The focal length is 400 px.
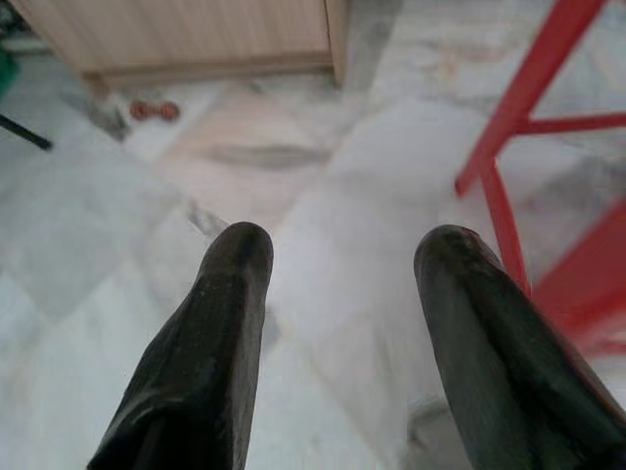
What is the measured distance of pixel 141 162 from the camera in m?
0.82

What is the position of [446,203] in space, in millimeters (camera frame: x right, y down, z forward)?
(224, -51, 670)

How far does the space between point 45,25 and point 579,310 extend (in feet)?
3.20

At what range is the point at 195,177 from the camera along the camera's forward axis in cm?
78.3

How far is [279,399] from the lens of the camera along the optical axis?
0.56 m

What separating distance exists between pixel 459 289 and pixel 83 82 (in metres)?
1.01

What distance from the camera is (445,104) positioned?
0.78m

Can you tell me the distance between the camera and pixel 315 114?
2.654 feet

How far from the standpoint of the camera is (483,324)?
0.219 feet

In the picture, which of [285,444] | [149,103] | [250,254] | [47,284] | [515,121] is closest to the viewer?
[250,254]

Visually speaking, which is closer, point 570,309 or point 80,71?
point 570,309

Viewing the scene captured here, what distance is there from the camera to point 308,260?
655 mm

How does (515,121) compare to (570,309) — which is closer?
(570,309)

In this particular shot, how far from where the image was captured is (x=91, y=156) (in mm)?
848

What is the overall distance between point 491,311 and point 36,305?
0.85m

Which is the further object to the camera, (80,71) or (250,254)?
(80,71)

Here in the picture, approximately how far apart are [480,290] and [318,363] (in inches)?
20.99

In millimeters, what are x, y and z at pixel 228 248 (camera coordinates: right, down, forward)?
(-19, 3, 88)

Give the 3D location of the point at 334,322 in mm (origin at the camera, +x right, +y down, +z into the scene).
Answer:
(30, 135, 598)

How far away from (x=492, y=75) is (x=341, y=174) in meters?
0.38

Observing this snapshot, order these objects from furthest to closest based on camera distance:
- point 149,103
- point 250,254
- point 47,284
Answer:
point 149,103 → point 47,284 → point 250,254

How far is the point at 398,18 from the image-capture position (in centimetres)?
90.4

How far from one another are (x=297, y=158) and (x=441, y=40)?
1.374 feet
